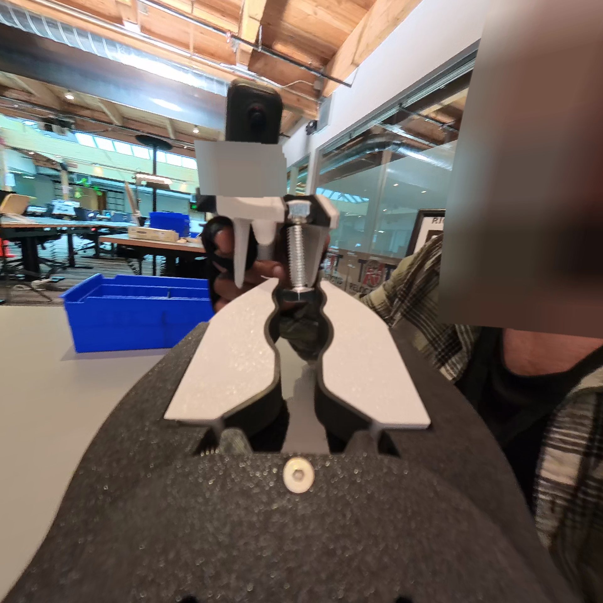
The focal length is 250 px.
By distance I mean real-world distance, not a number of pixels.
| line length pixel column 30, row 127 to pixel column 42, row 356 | 7.6 m. |
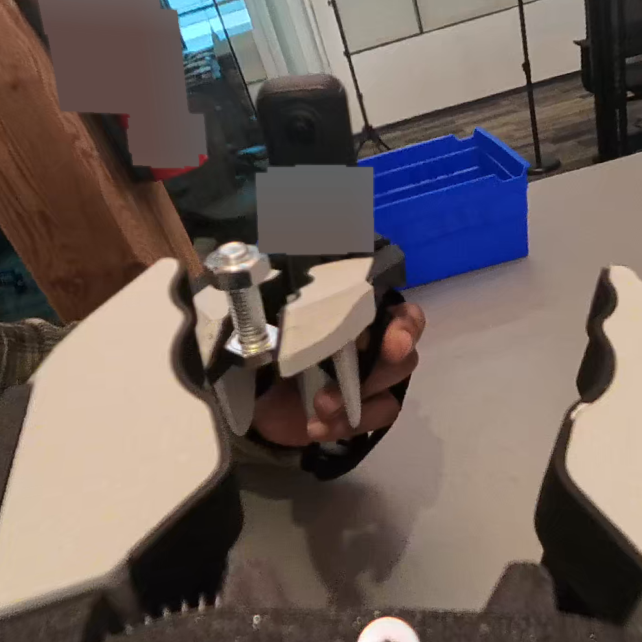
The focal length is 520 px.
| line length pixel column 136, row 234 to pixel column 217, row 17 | 4.3 m. |
